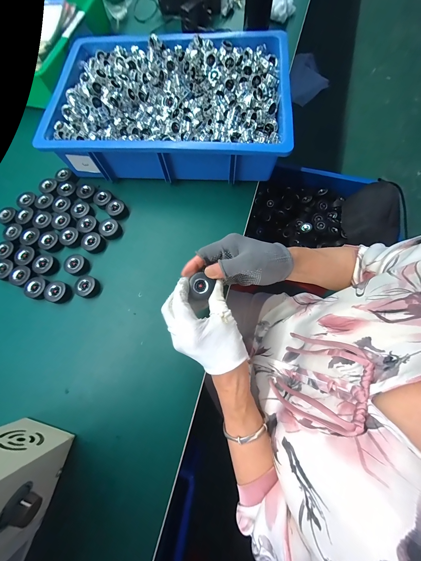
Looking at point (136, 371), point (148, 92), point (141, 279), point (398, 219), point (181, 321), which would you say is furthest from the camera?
point (398, 219)

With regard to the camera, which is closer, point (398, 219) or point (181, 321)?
point (181, 321)

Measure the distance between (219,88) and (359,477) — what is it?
0.588 meters

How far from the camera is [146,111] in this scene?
0.421 m

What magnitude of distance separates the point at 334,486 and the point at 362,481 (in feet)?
0.107

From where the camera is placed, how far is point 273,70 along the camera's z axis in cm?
40.9

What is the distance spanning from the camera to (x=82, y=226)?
0.400 m

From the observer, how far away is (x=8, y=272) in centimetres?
37.8

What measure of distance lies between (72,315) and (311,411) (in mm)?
396

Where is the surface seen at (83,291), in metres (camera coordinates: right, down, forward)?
(-0.219, 0.018, 0.365)

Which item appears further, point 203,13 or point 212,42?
point 203,13

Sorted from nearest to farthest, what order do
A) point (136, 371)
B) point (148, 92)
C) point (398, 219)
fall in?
1. point (136, 371)
2. point (148, 92)
3. point (398, 219)

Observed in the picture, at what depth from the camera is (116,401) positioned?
1.071 feet

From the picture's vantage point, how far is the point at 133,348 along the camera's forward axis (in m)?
0.349

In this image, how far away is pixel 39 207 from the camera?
1.373 feet

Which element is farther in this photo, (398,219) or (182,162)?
(398,219)

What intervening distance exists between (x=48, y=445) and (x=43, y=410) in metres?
0.067

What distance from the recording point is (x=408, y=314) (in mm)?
212

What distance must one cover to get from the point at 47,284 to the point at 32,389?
0.561 feet

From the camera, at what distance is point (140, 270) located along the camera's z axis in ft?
1.283

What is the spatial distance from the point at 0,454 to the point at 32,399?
0.103 m

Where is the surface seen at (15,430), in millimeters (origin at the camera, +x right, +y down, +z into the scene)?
(-257, 198, 280)

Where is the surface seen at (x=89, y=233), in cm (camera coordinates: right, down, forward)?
(-22.5, -8.7, 39.3)
